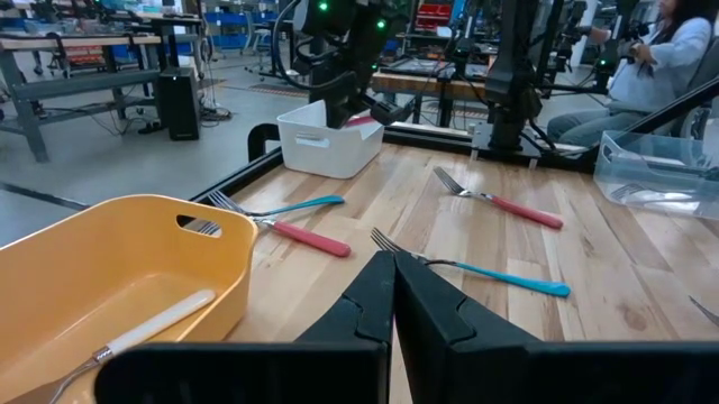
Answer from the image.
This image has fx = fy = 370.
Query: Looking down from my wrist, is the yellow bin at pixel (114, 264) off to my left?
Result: Yes
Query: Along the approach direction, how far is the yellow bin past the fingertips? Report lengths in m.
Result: 0.174 m
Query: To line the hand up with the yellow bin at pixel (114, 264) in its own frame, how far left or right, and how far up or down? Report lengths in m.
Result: Left by 0.222 m; down by 0.096 m
